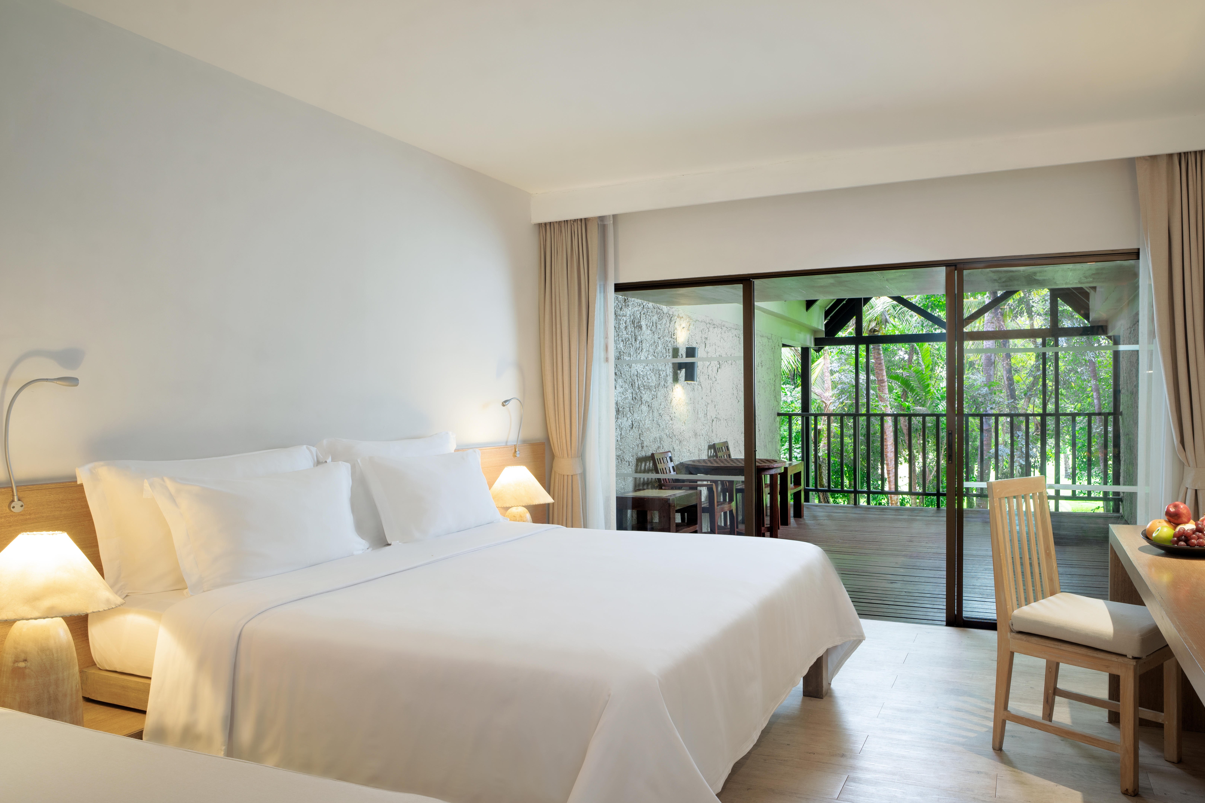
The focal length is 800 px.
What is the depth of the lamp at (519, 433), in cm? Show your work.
Opposite edges: (506, 400), (519, 456)
Real span ≈ 34.4 cm
Span in the image = sqrt((519 - 506)^2 + (456 - 400)^2) = 57 px
Distance = focal length * real span / span in the image = 800 * 34.4 / 57 = 482.8 cm
